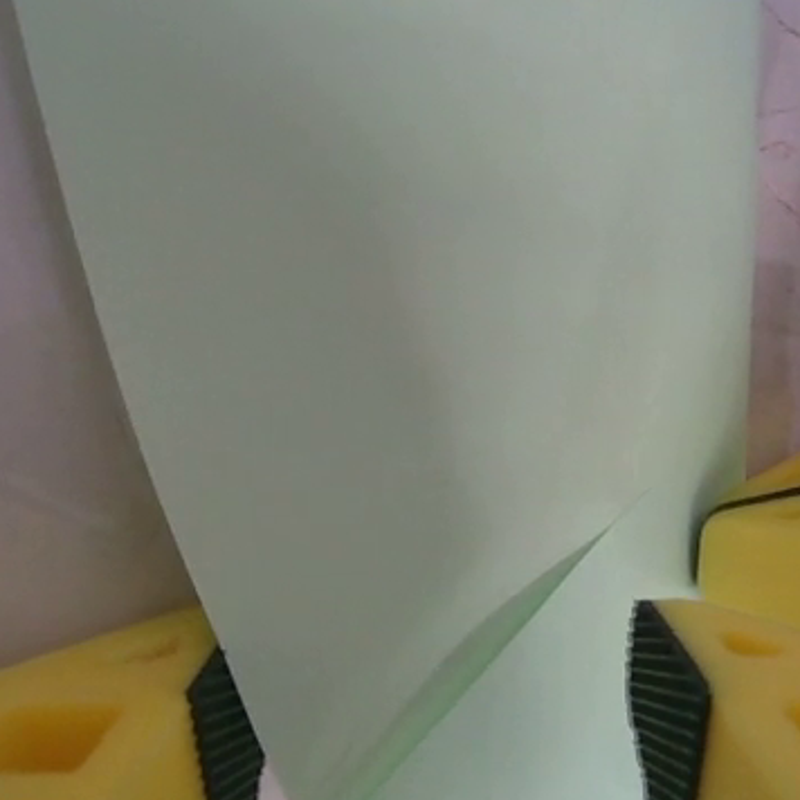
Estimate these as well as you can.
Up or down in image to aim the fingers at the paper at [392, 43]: up
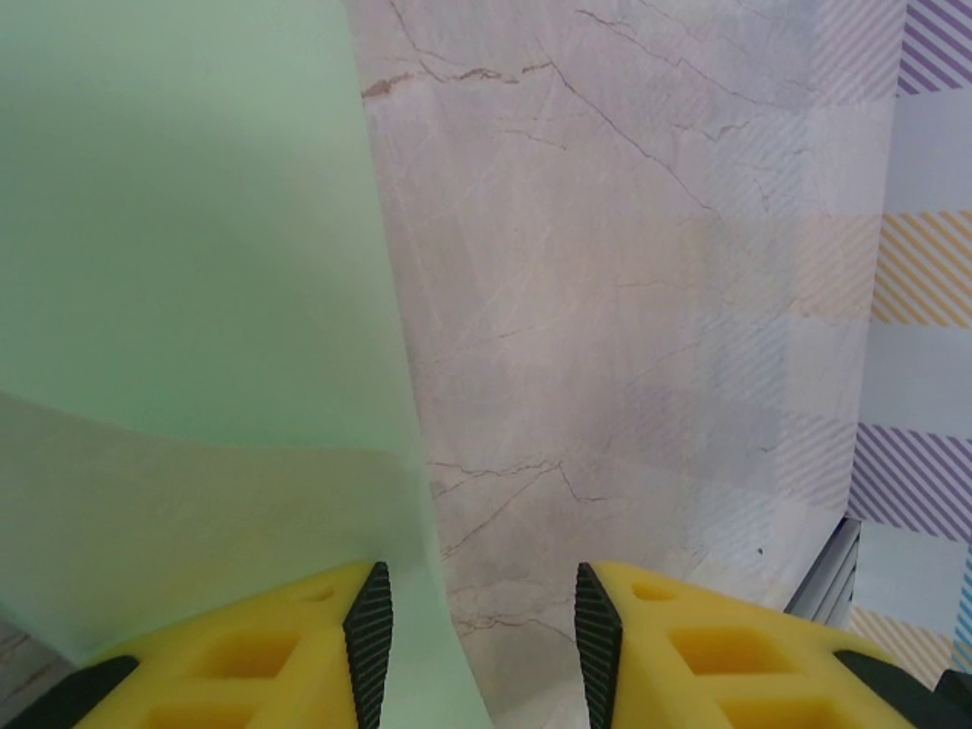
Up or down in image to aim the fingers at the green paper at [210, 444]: up
